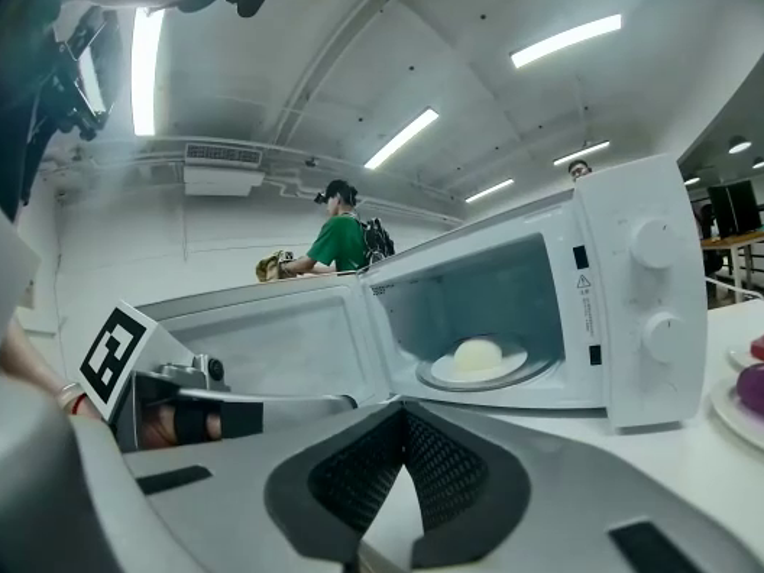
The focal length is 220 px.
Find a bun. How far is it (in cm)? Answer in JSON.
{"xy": [478, 355], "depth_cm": 31.3}
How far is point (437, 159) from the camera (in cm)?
422.0
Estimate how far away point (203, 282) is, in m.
2.118
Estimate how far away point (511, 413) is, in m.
0.262
